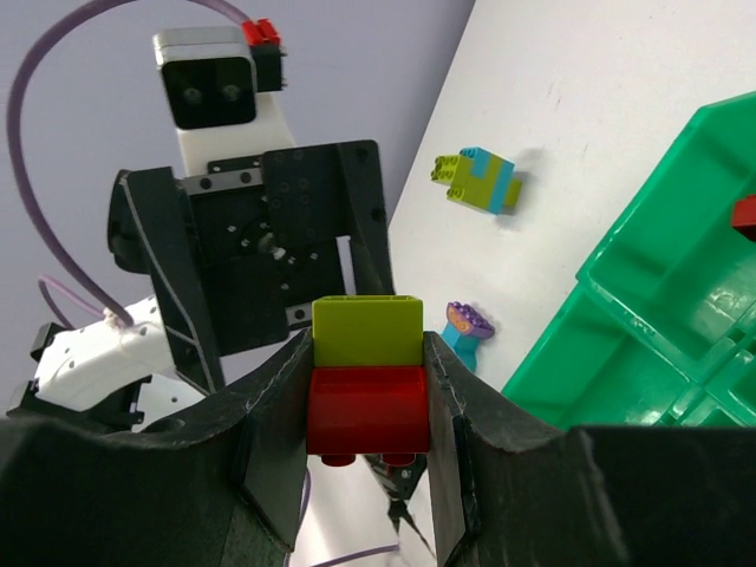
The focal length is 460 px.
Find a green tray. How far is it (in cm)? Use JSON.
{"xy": [650, 343], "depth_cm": 29.3}
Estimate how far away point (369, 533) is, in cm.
67.4
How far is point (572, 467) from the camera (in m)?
0.034
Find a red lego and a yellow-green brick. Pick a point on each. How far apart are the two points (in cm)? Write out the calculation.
Red lego: pixel (369, 410), depth ≈ 11.9 cm
Yellow-green brick: pixel (358, 330), depth ≈ 13.2 cm
Offset in the image plane ≈ 2.0 cm
Depth offset = 13.2 − 11.9 = 1.3 cm
Total distance = √(offset in the image plane² + depth offset²) = √(2.0² + 1.3²) = 2.4 cm
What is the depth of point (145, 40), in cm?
65.0
